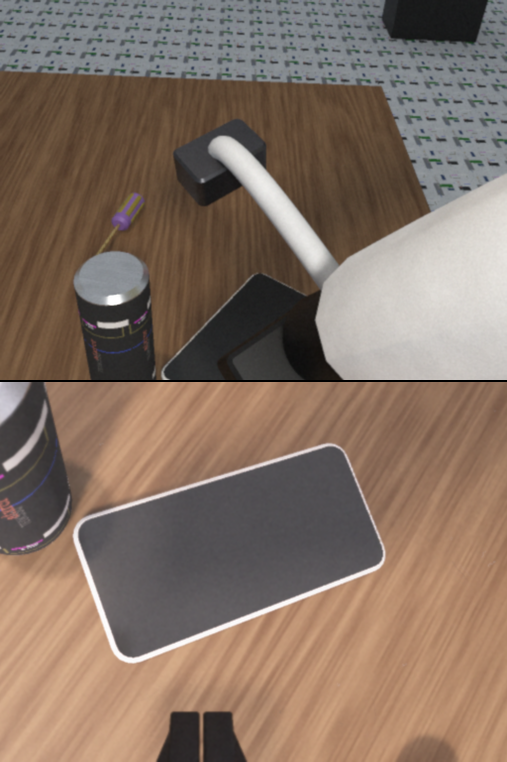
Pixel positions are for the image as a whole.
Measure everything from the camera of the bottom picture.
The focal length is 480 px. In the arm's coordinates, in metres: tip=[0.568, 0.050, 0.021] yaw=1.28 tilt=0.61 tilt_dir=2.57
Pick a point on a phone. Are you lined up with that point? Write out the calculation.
Phone: pixel (226, 550)
Going straight down, the gripper lands at: (166, 696)
Error right in the picture ≈ 0.029 m
Error up in the picture ≈ 0.073 m
Picture right, in the arm's axes = (cos(yaw), sin(yaw)) = (cos(1.28), sin(1.28)) = (0.287, 0.958)
Picture up, in the arm's axes = (-sin(yaw), cos(yaw)) = (-0.958, 0.287)
Move = error right · picture right + error up · picture up = 0.029 · (0.287, 0.958) + 0.073 · (-0.958, 0.287) = (-0.062, 0.049) m
Goal = tip + move = (0.568, 0.050) + (-0.062, 0.049) = (0.506, 0.099) m
Length of the move = √((-0.062)² + 0.049²) = 0.079 m
Lined up (within 0.02 m)? 0.079 ≥ 0.02, so no
